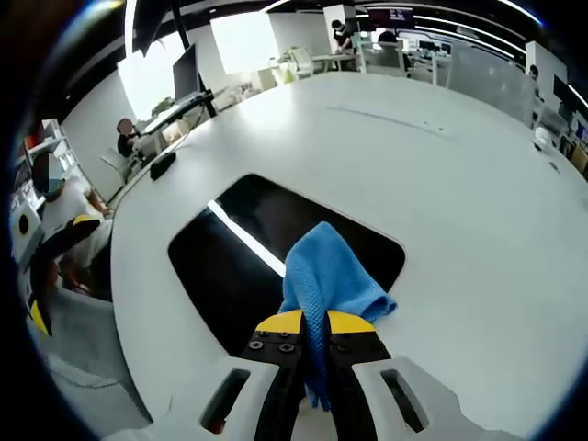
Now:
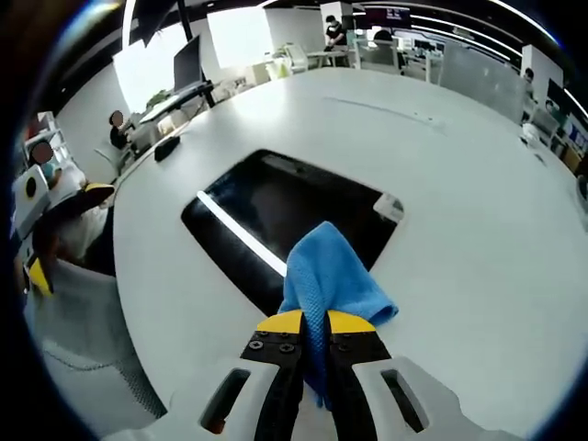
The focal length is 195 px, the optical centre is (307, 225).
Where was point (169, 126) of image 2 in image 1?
[176, 133]
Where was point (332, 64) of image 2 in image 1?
[337, 68]
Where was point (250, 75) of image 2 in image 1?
[256, 81]
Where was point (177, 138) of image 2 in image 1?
[173, 154]
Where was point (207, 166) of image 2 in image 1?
[201, 187]
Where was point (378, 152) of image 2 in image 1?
[382, 172]
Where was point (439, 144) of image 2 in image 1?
[451, 158]
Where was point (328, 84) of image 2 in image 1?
[331, 90]
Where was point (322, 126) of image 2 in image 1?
[322, 140]
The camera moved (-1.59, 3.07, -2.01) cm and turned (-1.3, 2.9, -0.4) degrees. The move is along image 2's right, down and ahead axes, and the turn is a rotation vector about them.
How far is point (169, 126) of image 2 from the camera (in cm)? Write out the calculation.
In image 1: (176, 133)
Lens distortion: too large to triangulate
Depth by eye: about 286.7 cm
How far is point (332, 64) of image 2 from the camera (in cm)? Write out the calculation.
In image 1: (337, 68)
Lens distortion: too large to triangulate
Depth by eye: about 279.3 cm
